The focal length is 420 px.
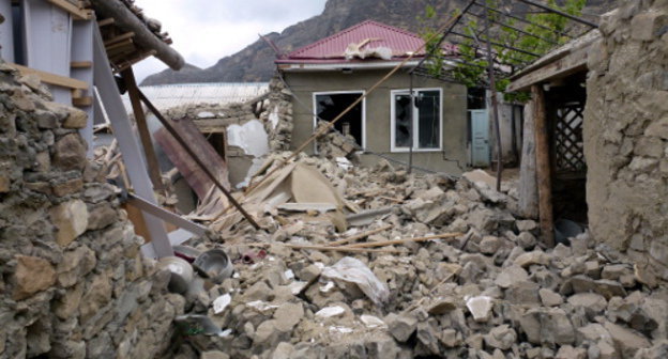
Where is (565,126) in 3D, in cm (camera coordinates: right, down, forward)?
(373, -85, 678)

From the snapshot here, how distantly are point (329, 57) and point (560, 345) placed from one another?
29.2 feet

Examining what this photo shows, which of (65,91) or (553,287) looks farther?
(553,287)

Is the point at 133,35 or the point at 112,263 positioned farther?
the point at 133,35

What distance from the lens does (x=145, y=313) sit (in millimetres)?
2986

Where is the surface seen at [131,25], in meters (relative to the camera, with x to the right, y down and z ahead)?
(-1.78, -1.35, 3.69)

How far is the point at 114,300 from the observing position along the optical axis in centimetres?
263

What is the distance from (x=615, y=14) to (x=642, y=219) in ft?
5.83

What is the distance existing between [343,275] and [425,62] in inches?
289

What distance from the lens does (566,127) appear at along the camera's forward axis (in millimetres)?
6844

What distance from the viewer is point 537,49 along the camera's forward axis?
33.5 feet

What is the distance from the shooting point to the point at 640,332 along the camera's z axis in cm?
310

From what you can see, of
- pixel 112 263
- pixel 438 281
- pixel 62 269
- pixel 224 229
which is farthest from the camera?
pixel 224 229

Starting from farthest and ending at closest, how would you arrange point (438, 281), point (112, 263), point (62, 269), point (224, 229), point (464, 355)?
point (224, 229), point (438, 281), point (464, 355), point (112, 263), point (62, 269)

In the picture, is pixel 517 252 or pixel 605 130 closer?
pixel 605 130

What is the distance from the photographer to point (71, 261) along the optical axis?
7.24ft

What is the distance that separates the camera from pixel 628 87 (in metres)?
3.52

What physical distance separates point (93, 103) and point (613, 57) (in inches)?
176

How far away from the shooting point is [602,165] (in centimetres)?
402

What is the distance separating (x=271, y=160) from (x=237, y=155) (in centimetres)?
182

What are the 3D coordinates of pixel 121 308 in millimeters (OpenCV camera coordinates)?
(-1359, 825, 2697)

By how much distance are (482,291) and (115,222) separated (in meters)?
3.29

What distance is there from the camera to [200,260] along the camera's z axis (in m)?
4.16
